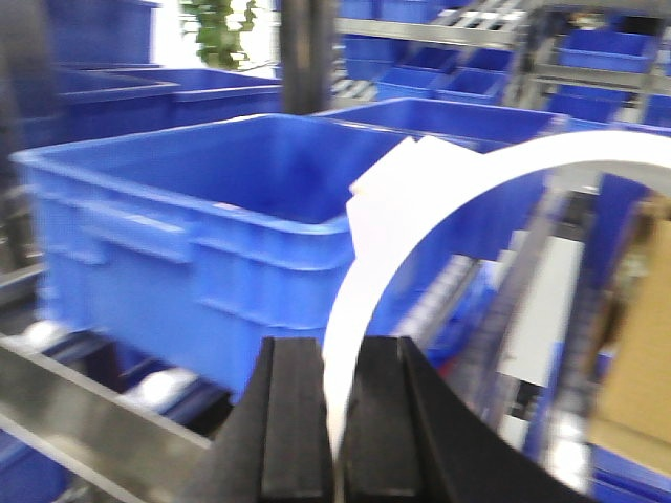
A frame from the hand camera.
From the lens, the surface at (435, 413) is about 8.5 cm away.
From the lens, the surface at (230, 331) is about 40.9 cm away.
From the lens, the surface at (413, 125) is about 103.1 cm away.
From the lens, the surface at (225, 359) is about 42.0 cm away.
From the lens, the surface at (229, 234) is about 36.7 cm away.
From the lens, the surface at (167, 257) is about 40.0 cm away.
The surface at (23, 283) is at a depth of 60.2 cm.
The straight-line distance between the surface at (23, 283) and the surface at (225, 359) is 32.9 cm.
